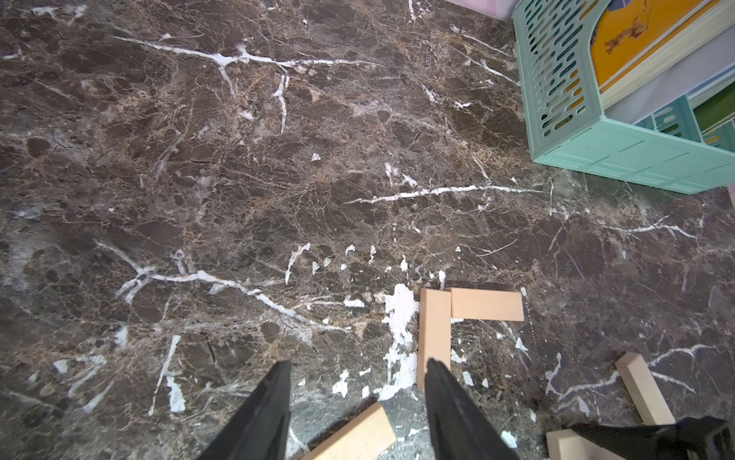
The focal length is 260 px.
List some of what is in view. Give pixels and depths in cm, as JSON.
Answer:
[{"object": "loose block", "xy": [353, 435], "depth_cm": 21.7}]

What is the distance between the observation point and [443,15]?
0.377 metres

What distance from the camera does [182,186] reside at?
0.787ft

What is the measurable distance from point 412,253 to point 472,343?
0.109m

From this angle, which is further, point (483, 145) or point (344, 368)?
point (483, 145)

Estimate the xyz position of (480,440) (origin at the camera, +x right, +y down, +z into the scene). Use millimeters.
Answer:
(30, 48, 63)

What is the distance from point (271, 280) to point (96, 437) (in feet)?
0.513

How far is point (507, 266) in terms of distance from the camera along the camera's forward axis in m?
0.307

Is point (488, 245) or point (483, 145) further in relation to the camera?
point (483, 145)

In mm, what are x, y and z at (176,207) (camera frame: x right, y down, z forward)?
(-166, -19, 234)

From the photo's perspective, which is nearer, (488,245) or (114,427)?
(114,427)

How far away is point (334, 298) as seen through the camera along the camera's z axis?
25.0cm

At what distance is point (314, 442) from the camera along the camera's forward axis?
0.221 meters

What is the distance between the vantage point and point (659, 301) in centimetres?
35.5

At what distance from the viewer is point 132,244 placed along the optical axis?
8.65 inches

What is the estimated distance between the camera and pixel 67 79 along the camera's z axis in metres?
0.237

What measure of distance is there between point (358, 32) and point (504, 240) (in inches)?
12.14

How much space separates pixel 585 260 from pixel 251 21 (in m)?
0.500
